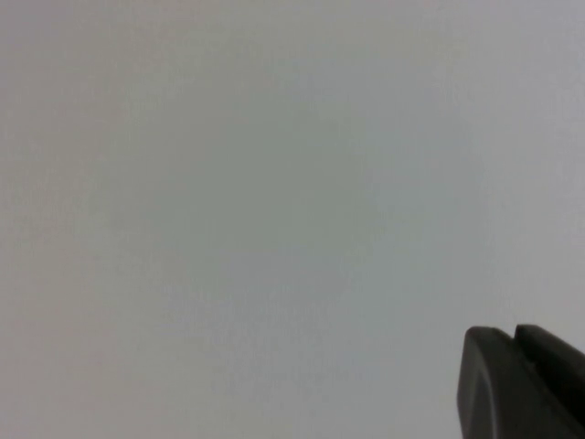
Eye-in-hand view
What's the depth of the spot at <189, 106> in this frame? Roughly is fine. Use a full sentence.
The picture puts the spot at <189, 106> at a depth of 49 cm.
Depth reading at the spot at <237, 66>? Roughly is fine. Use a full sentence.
Looking through the camera, the spot at <237, 66> is about 49 cm away.
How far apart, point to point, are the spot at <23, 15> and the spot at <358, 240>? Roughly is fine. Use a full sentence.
The straight-line distance between the spot at <23, 15> and the spot at <358, 240> is 36 cm.
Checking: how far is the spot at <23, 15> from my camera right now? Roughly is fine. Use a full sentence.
The estimated depth of the spot at <23, 15> from the camera is 49 cm.
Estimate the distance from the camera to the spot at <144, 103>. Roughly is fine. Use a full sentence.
The spot at <144, 103> appears at a camera distance of 49 cm.
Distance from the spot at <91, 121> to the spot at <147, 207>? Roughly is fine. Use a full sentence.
The straight-line distance between the spot at <147, 207> and the spot at <91, 121> is 9 cm.
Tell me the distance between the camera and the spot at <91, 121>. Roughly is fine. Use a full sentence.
In camera coordinates, the spot at <91, 121> has a depth of 49 cm.
